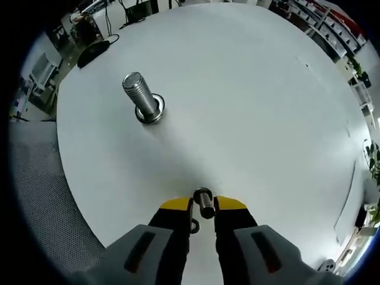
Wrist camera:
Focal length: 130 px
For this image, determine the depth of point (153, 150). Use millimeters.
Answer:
Approx. 135 millimeters.
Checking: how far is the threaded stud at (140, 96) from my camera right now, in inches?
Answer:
Approx. 3.9 inches.
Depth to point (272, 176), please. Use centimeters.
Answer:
Approx. 12.9 centimeters.
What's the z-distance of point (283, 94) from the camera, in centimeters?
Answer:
Approx. 15.9 centimeters.
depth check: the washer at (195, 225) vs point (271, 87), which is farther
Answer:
Point (271, 87).
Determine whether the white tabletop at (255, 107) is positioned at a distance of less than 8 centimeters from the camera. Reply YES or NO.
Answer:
NO.
